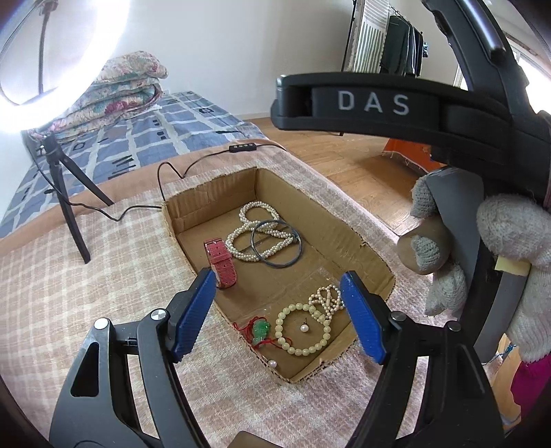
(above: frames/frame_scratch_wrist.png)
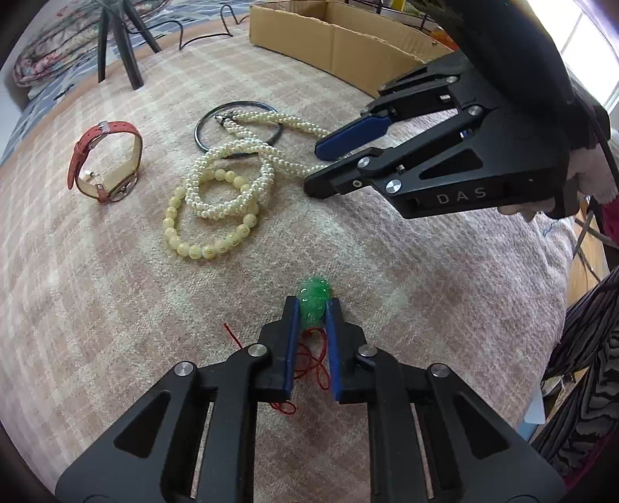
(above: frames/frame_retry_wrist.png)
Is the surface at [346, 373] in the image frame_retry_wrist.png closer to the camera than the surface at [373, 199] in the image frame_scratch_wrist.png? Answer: Yes
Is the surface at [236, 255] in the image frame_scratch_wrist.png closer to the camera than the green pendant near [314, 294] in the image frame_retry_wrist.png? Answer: No
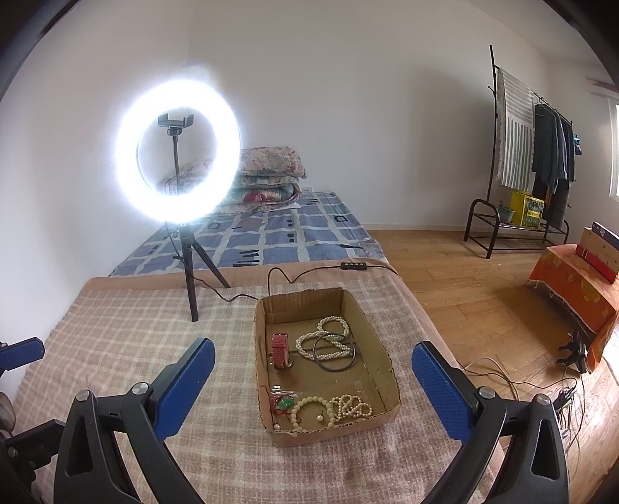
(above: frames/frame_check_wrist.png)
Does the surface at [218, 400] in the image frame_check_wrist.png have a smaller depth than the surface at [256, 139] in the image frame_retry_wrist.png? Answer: No
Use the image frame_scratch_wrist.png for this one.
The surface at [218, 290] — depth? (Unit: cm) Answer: 23.4 cm
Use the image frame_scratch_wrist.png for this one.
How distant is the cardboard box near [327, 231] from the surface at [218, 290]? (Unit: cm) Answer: 15.9 cm
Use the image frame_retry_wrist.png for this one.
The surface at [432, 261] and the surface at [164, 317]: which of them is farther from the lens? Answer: The surface at [432, 261]
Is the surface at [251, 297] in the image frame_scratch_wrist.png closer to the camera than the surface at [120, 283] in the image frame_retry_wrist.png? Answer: No
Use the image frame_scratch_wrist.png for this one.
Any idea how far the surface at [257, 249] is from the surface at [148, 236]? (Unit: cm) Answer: 17.0 cm
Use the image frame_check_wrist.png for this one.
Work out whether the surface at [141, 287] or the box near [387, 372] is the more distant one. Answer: The surface at [141, 287]
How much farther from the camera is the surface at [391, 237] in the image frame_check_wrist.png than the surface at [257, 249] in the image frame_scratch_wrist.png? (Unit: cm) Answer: 140.5 cm
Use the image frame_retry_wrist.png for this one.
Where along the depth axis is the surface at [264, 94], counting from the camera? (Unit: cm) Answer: 18.6 cm
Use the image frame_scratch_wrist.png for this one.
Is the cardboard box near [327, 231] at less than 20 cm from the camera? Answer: No
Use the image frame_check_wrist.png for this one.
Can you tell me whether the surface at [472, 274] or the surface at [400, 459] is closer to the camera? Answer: The surface at [400, 459]
